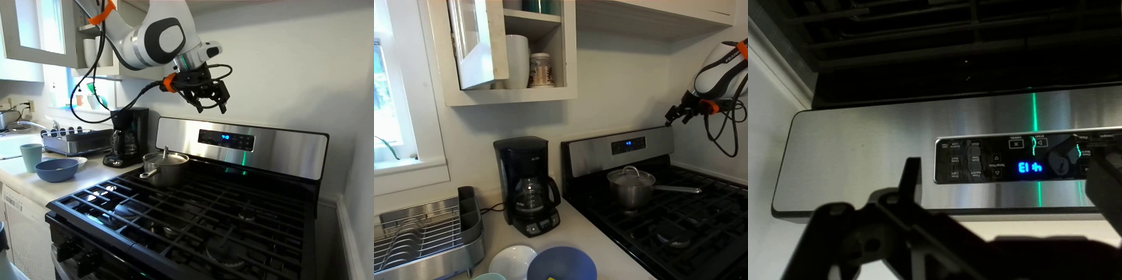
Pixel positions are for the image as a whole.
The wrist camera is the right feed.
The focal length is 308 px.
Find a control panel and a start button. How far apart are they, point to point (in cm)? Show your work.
Control panel: pixel (984, 163), depth ≈ 41.5 cm
Start button: pixel (1041, 142), depth ≈ 40.9 cm
Difference in the image plane ≈ 7.9 cm
Depth difference = 41.5 - 40.9 = 0.6 cm
Straight-line distance = √(difference in the image plane² + depth difference²) = √(7.9² + 0.6²) = 7.9 cm
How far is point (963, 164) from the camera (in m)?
0.419
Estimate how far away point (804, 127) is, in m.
0.490
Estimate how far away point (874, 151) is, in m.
0.452
